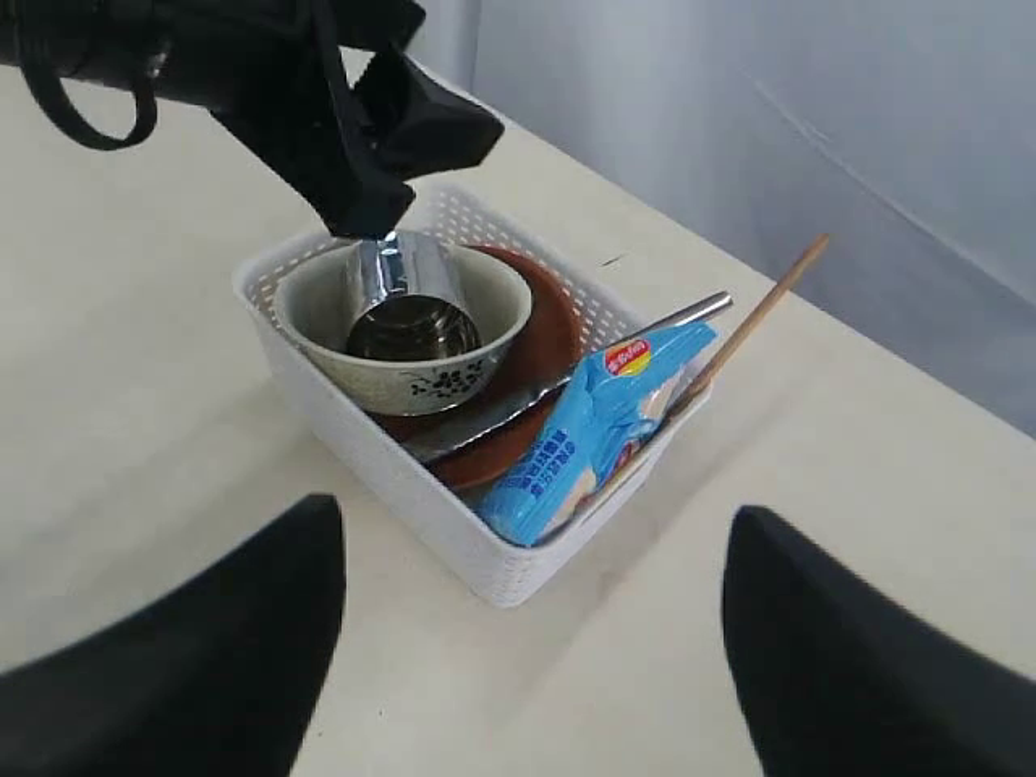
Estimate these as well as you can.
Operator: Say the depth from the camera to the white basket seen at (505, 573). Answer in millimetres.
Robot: 357 millimetres
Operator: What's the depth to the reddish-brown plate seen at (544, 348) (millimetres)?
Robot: 425 millimetres
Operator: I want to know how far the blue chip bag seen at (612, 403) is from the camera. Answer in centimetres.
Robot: 33 centimetres
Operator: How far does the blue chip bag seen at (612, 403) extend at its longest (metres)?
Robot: 0.11 metres
